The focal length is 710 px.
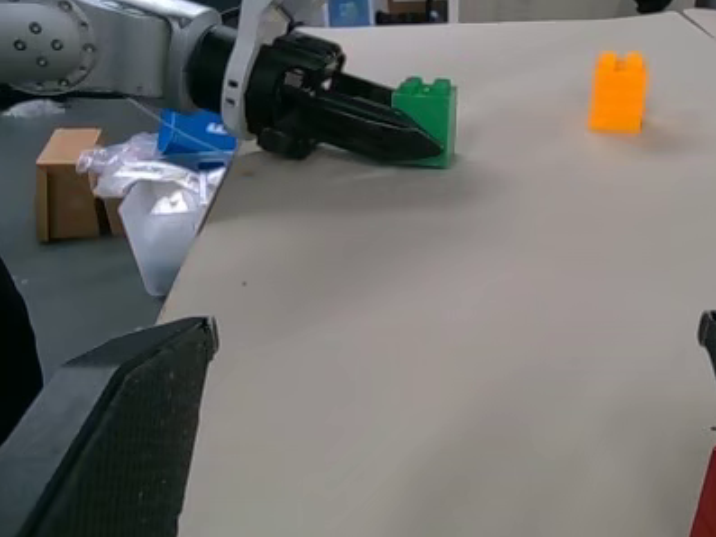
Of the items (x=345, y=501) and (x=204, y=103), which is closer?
(x=345, y=501)

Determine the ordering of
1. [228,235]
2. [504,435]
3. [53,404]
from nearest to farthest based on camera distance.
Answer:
1. [53,404]
2. [504,435]
3. [228,235]

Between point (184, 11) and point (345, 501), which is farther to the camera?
point (184, 11)

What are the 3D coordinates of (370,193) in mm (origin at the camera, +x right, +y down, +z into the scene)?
(7, -39, 369)

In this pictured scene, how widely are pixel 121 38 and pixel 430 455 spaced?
288 millimetres

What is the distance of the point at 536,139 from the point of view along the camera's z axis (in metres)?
0.422

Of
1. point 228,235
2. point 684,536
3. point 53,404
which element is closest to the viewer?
point 53,404

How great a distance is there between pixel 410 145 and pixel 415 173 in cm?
1.8

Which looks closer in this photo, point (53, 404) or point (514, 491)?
point (53, 404)

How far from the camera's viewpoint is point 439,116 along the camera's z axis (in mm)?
375

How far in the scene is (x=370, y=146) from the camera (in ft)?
1.251

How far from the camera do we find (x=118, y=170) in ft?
4.985

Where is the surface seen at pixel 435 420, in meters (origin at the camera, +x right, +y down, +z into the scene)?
(0.024, 0.046, 0.215)

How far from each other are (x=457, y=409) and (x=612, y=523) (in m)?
0.059

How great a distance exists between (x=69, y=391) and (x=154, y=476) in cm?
1.4

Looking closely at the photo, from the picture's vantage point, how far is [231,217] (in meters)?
0.352

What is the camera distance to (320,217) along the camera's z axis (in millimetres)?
348

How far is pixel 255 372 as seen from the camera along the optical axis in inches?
9.62

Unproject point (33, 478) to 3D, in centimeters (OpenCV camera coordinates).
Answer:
(-2.8, 1.8, 6.3)

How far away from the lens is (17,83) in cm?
37.8

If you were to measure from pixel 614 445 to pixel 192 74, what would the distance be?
29.8 cm

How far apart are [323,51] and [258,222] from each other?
0.108 meters

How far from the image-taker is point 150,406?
0.081 metres
